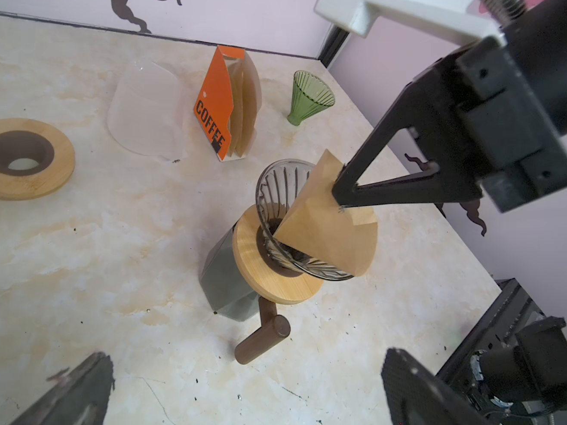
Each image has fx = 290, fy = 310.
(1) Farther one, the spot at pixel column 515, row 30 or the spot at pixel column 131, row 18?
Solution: The spot at pixel column 131, row 18.
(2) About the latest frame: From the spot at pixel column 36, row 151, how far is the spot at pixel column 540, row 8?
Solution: Approx. 42.5cm.
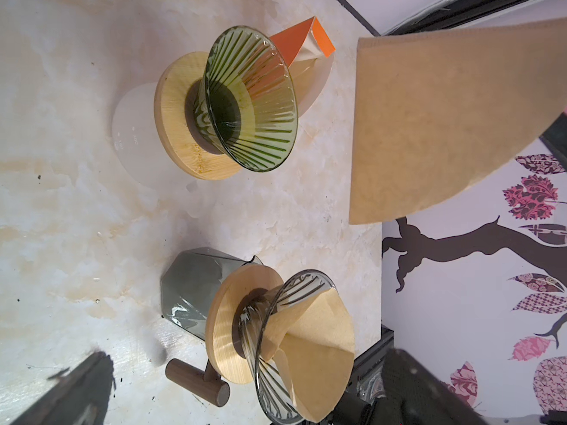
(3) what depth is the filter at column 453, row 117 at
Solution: Approx. 15.1cm.
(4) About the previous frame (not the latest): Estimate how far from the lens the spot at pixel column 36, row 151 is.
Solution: Approx. 29.4cm.
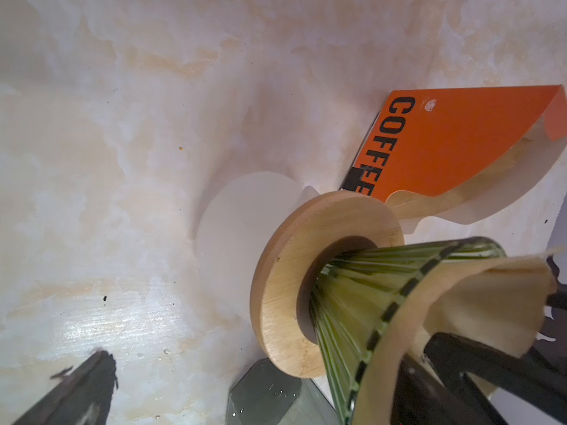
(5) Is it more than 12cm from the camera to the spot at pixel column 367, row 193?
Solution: Yes.
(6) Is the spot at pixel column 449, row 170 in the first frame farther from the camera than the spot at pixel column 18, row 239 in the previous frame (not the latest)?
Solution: No.
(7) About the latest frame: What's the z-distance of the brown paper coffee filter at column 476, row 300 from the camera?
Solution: Approx. 14.0cm.
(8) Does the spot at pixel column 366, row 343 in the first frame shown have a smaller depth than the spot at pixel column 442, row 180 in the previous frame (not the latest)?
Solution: No.
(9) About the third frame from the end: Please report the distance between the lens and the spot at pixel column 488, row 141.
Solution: Approx. 13.3cm.
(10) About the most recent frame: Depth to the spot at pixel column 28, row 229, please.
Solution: Approx. 15.2cm.
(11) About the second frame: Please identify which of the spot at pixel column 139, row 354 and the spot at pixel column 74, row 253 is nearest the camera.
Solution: The spot at pixel column 74, row 253.
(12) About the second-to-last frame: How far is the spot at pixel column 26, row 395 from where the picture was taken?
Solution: Approx. 21.5cm.
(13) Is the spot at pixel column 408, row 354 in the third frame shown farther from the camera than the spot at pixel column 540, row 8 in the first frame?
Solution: No.
